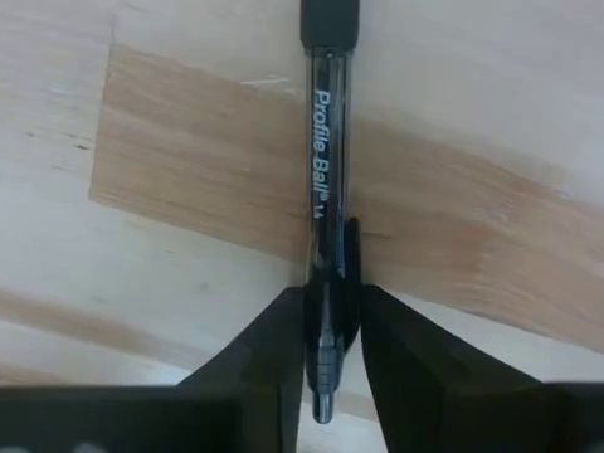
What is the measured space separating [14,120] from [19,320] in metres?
0.05

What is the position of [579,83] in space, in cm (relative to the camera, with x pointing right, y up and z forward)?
(5.4, 2.8, 8.0)

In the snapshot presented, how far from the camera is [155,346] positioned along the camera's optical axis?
0.10m

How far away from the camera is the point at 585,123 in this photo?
0.08 meters

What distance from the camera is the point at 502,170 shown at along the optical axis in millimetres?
87

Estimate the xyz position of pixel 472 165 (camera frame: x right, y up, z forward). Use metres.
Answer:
(0.036, 0.013, 0.087)

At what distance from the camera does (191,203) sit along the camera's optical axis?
87 millimetres

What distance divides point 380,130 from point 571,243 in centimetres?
5.1

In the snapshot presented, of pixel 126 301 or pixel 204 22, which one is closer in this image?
pixel 204 22

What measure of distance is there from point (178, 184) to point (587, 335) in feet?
0.34

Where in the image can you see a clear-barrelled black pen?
[326, 239]

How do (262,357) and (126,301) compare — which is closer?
(262,357)

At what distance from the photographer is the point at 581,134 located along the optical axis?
0.08 meters

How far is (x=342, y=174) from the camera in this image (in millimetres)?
83

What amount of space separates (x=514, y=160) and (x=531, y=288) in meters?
0.03

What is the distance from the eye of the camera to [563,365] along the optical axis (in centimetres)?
10.4

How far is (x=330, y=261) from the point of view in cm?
8.8
